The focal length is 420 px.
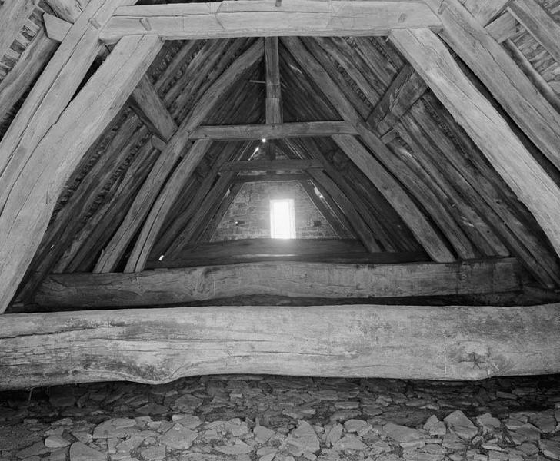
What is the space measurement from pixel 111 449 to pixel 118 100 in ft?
6.16

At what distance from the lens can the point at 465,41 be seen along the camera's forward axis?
2094 millimetres

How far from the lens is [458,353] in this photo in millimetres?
2283

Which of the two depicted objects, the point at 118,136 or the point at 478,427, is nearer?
the point at 478,427

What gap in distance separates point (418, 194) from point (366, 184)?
148 centimetres

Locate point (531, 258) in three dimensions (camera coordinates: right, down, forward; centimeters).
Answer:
(198, 22, 328)

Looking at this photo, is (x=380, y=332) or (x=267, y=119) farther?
(x=267, y=119)

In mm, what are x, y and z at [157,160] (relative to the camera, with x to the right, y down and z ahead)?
(-1157, -663, 3922)

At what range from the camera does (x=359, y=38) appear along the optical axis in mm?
3057

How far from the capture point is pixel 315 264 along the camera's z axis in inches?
166

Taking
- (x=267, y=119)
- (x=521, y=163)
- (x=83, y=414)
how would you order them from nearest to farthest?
(x=521, y=163) < (x=83, y=414) < (x=267, y=119)

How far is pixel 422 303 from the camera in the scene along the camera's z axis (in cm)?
514

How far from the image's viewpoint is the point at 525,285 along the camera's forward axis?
3.72 metres

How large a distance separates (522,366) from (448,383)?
958 millimetres

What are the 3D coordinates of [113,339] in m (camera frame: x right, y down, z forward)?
(-0.93, 0.61, 2.33)

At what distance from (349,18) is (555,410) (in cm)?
263

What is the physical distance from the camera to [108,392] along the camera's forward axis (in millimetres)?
3027

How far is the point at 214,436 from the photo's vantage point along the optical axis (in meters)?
2.34

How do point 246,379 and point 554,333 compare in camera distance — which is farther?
point 246,379

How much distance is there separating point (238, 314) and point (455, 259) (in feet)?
8.56

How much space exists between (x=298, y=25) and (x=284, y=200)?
667cm

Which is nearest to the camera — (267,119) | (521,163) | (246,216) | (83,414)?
(521,163)

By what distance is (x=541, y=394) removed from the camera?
2.91 metres
